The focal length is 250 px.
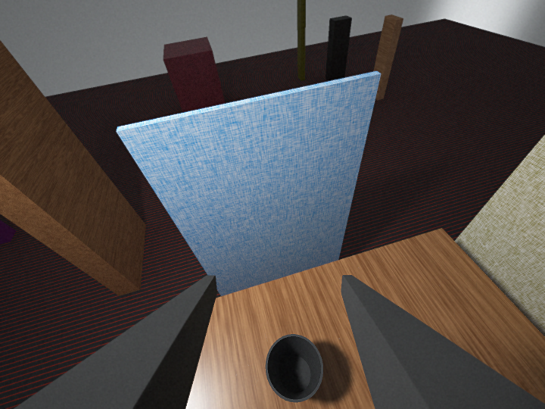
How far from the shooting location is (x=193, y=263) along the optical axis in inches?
62.94

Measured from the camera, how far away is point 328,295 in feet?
1.54

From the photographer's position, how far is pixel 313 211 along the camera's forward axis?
962 millimetres

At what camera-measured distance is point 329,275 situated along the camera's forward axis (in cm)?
49.6

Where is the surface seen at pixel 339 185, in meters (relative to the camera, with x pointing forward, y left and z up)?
(0.890, -0.243, 0.070)

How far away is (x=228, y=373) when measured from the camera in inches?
15.77

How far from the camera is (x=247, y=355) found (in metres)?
0.41

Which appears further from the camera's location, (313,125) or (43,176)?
(43,176)

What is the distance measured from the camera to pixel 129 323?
138.1 centimetres

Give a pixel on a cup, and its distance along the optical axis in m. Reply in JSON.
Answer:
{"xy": [294, 368], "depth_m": 0.394}

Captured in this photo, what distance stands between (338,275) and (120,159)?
2.64 meters

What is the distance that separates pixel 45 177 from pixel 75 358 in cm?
96.9

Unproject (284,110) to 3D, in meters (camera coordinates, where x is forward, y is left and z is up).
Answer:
(0.622, -0.030, 0.237)

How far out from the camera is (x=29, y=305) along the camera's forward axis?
150.7cm

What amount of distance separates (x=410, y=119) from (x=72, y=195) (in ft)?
9.19

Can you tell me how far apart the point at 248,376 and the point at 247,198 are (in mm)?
510

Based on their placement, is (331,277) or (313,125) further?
(313,125)

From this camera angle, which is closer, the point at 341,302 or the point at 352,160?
the point at 341,302
